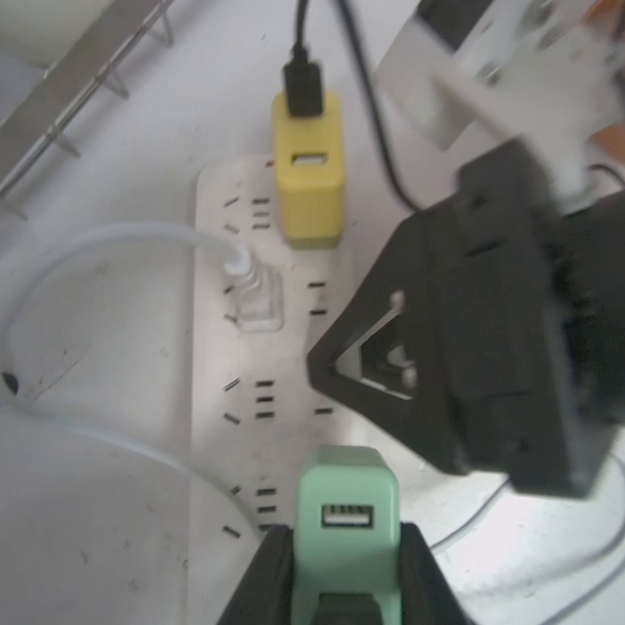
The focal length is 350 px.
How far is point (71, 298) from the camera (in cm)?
18.9
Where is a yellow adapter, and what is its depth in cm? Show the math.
Location: (309, 167)
Endpoints: (275, 171), (343, 167)
Apparent span = √((343 − 275)² + (171 − 167)²) = 68 px
True span ≈ 2.7 cm
Distance from the camera = focal length × true span ÷ apparent span = 350 × 2.7 ÷ 68 = 13.9 cm
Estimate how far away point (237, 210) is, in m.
0.186
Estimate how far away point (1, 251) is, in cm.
19.5
